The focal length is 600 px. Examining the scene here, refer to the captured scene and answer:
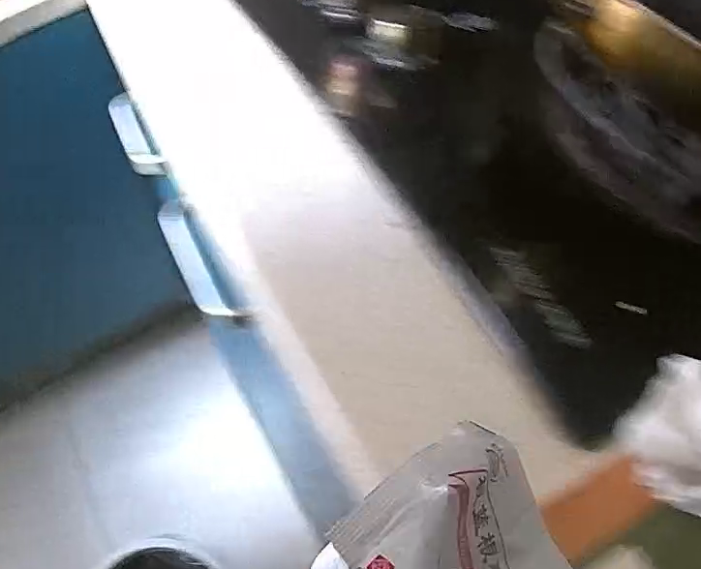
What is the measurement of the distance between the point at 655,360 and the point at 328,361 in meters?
0.188

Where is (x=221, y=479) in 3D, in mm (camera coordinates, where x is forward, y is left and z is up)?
(1007, 242, -347)

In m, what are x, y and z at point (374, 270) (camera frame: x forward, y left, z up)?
(0.337, -0.013, 0.008)

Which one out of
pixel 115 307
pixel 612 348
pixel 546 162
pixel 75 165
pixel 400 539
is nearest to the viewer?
pixel 400 539

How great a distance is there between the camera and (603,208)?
0.378 m

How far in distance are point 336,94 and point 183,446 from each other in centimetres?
80.3

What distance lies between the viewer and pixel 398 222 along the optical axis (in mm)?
362

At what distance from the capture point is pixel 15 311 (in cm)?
90.4

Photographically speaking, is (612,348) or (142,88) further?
(142,88)

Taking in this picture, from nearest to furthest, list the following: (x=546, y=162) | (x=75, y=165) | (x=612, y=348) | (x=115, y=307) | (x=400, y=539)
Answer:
(x=400, y=539), (x=612, y=348), (x=546, y=162), (x=75, y=165), (x=115, y=307)

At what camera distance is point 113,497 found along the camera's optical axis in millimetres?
977

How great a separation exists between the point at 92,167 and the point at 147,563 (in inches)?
22.74

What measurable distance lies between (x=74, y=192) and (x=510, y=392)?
76.1cm

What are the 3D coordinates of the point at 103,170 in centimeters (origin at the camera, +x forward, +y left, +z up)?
(82.3, 37.1, 18.8)

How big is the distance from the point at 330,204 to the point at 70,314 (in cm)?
80.1

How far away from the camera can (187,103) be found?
459mm

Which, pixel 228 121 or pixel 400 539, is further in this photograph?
pixel 228 121

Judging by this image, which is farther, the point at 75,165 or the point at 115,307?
the point at 115,307

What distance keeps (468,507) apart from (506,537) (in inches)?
0.45

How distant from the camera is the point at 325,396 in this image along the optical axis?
0.925 feet

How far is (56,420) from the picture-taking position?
42.10 inches

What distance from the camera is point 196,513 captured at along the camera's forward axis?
96.5cm

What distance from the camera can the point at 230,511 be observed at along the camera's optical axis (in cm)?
97.1
